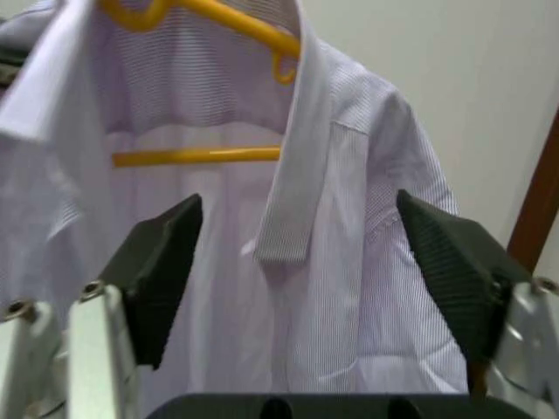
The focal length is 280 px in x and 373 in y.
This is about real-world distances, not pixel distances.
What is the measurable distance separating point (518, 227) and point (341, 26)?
47.1 cm

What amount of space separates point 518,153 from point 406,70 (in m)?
0.25

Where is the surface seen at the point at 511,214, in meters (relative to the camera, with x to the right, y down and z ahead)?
(0.483, 0.005, 0.579)

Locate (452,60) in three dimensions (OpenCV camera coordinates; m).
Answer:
(0.340, -0.218, 0.543)

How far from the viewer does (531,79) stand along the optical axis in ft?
1.70

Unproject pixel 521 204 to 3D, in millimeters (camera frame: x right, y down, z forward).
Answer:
(497, -10, 572)

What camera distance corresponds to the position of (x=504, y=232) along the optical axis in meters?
0.59

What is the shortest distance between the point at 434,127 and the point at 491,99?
0.337 feet

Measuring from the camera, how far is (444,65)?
21.62 inches

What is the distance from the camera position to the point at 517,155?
0.55 m

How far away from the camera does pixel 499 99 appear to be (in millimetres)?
539

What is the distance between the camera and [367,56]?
58.2 centimetres

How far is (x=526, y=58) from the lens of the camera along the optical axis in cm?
51.3

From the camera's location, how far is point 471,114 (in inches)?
21.92

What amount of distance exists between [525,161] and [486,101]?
0.390 feet

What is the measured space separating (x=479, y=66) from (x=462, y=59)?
3.1 cm

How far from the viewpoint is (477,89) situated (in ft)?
1.79

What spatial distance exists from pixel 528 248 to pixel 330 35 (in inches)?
19.62
